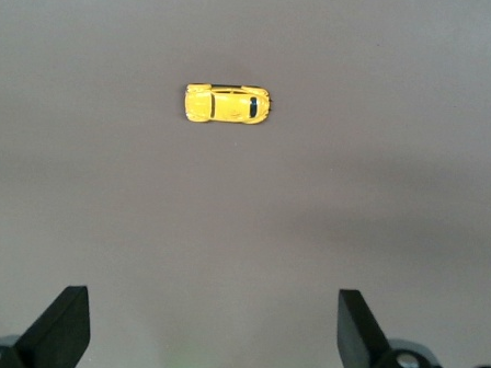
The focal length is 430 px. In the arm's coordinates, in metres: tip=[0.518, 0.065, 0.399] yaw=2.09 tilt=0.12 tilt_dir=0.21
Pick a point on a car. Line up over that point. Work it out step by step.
Car: at (228, 106)
Where the gripper would land: (243, 123)
Gap right in the image ~ -0.019 m
Gap up in the image ~ 0.023 m
Image right, in the arm's axes = (cos(yaw), sin(yaw)) = (cos(2.09), sin(2.09)) = (-0.496, 0.868)
Image up, in the arm's axes = (-sin(yaw), cos(yaw)) = (-0.868, -0.496)
Move = gap right * image right + gap up * image up = -0.019 * (-0.496, 0.868) + 0.023 * (-0.868, -0.496) = (-0.011, -0.028) m
Target = tip + move = (0.518, 0.065) + (-0.011, -0.028) = (0.507, 0.037) m
Length of the move = sqrt((-0.011)**2 + (-0.028)**2) = 0.030 m
Lined up before the move (within 0.02 m)? 0.030 >= 0.02, so no
